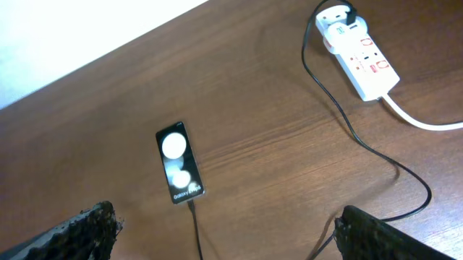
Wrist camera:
Query: Looking at the gripper, is the phone off to its left or its right?
Result: Left.
Query: How far off is the phone from whoever took this picture? Don't use digits.
Result: Fifty centimetres.
